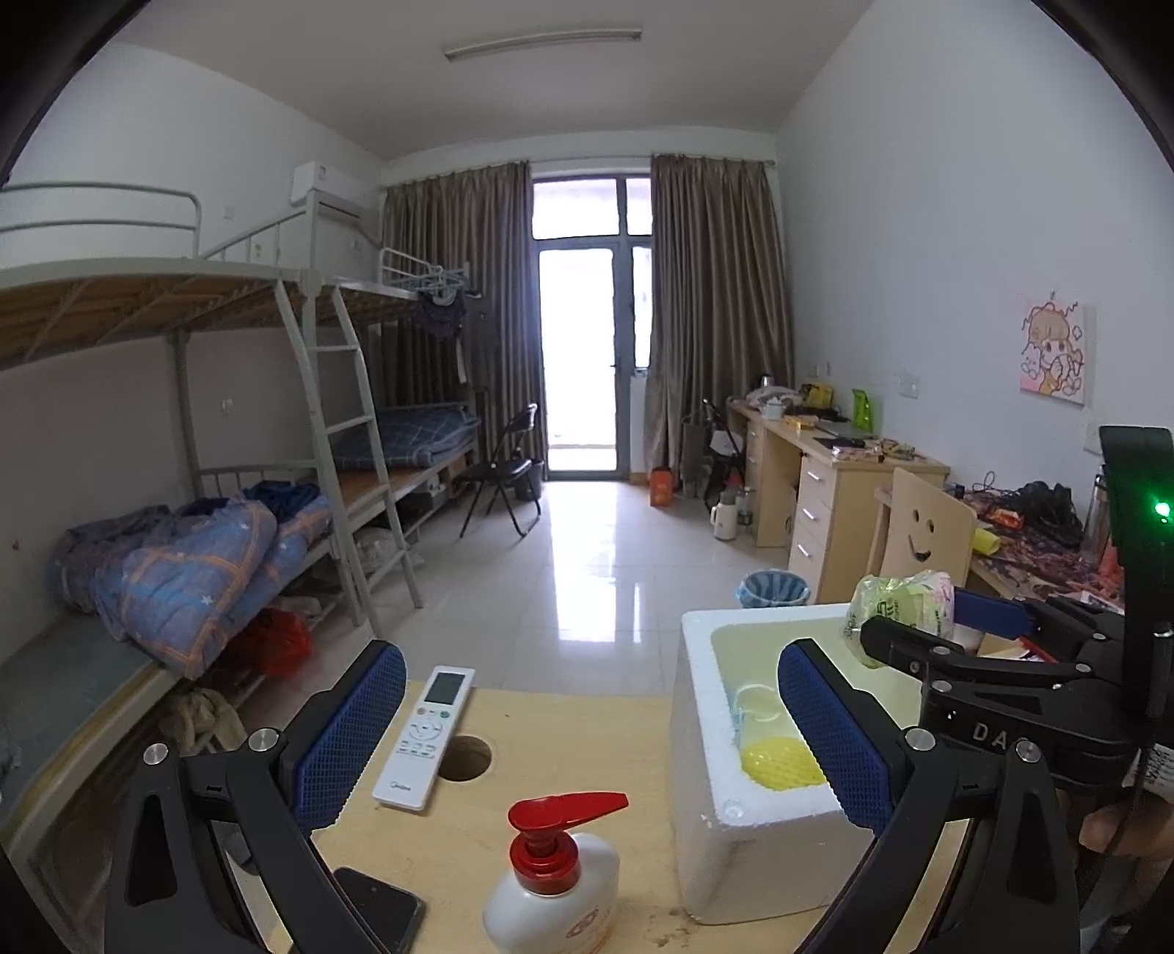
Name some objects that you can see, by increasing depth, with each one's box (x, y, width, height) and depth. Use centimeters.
white foam box: [670, 604, 250, 320]; 15.3 cm
white remote control: [373, 666, 102, 145]; 31.2 cm
blue trash bin: [736, 569, 75, 39]; 162.7 cm
white electric kettle: [710, 490, 28, 52]; 257.5 cm
black folding chair: [456, 403, 86, 135]; 283.9 cm
blue plaid quilt: [334, 404, 145, 66]; 289.8 cm
black folding chair: [702, 398, 44, 112]; 290.7 cm

